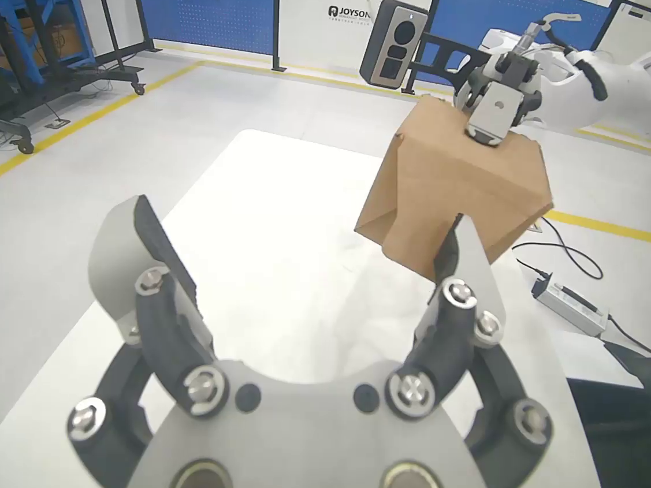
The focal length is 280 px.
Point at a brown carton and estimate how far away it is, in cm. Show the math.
Pixel: (434, 174)
Edges: (381, 165), (525, 229)
Apparent size = sqrt((525 - 381)**2 + (229 - 165)**2) = 158 px
Physical size ~ 8.0 cm
Depth = focal length * physical size / apparent size = 280 * 8.0 / 158 = 14.2 cm
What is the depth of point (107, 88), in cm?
225.8
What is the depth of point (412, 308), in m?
0.378
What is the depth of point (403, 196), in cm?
15.5
